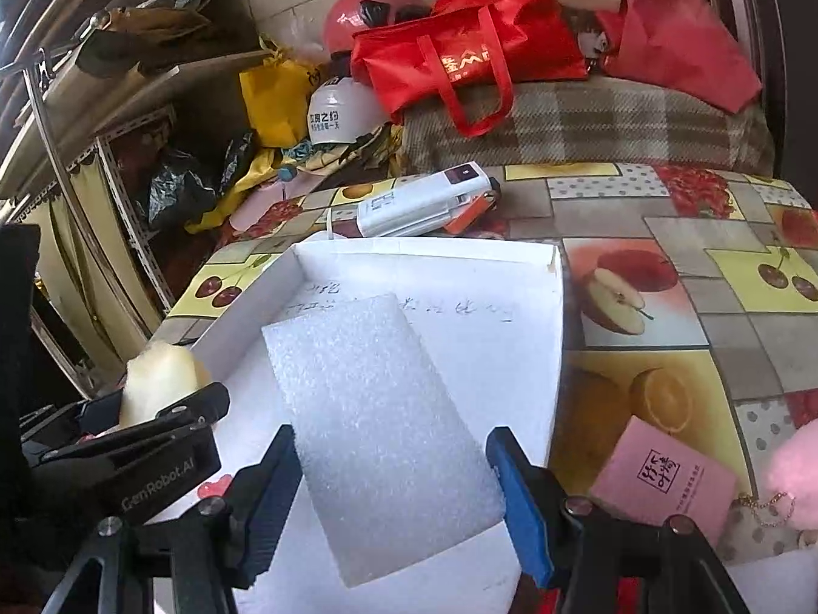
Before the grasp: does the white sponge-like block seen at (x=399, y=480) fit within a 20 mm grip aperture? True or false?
false
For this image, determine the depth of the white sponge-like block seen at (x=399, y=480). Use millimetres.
109
